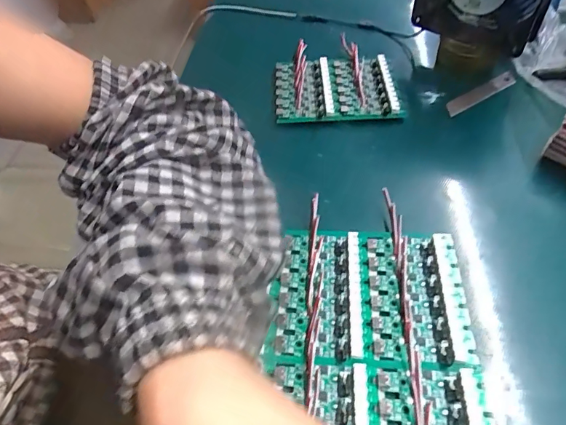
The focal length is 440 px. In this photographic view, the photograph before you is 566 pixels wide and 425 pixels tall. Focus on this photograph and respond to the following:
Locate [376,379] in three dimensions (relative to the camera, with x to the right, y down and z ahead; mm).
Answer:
(57, 102, 267)

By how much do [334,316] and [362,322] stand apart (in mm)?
19

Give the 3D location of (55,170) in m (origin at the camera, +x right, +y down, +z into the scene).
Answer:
(-0.756, -0.139, 1.456)

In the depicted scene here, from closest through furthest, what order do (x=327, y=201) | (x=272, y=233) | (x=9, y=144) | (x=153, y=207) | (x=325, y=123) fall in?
(x=153, y=207), (x=272, y=233), (x=327, y=201), (x=325, y=123), (x=9, y=144)

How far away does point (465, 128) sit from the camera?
1.394ft

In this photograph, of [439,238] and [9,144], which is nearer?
[439,238]

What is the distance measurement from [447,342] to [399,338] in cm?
2.9

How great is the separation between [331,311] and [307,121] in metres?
0.200

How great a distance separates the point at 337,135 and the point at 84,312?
0.957ft

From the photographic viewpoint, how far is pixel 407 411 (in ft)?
0.836

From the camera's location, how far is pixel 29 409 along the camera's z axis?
286 millimetres

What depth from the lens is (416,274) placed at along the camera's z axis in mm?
312

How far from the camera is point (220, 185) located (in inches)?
10.35

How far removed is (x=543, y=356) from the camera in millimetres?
274

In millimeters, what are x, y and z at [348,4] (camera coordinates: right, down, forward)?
(98, -310, 652)

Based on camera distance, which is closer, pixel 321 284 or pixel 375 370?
pixel 375 370

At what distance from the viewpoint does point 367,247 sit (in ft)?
1.086

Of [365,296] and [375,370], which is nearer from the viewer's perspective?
[375,370]

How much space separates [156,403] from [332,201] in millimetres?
246

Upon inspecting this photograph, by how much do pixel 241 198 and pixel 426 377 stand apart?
0.156m

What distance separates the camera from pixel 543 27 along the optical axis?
406 millimetres

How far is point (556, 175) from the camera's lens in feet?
1.214

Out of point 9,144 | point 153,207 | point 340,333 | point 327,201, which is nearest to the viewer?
point 153,207
